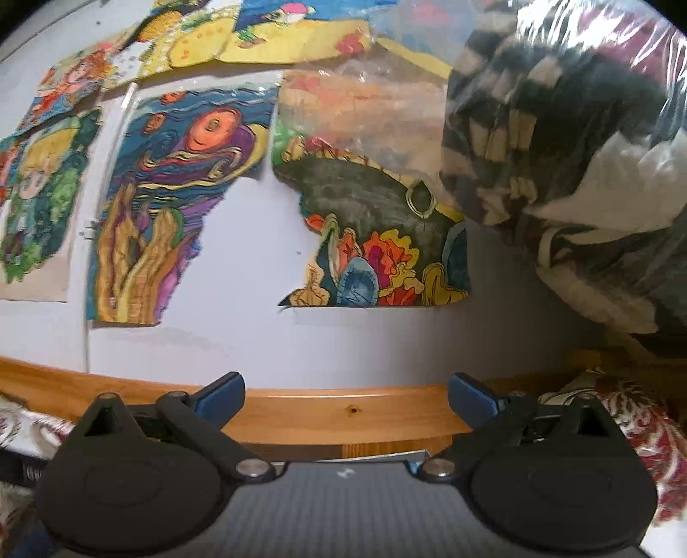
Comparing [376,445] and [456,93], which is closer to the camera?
[456,93]

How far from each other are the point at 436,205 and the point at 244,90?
1.122 ft

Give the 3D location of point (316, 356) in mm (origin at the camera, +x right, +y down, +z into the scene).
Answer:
(-36, 70, 374)

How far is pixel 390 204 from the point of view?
1.309ft

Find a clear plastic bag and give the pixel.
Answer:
(593, 142)

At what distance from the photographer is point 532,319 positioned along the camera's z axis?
40.3 cm

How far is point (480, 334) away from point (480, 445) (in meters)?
0.363

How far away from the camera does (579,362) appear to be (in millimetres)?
346

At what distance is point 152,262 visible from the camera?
363 millimetres

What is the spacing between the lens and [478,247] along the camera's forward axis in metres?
0.407

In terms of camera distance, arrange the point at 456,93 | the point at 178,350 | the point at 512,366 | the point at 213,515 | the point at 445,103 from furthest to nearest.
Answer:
the point at 512,366, the point at 178,350, the point at 445,103, the point at 456,93, the point at 213,515

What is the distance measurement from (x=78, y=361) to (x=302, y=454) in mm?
359

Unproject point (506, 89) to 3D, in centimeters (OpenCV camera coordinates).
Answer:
(9.8, -12.8, 14.7)

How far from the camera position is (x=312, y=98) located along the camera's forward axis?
395 mm

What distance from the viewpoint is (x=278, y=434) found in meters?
0.293

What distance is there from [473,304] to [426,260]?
0.282 ft

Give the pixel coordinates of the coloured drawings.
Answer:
(180, 193)

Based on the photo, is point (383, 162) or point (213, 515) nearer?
point (213, 515)

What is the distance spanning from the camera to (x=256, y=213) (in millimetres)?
385
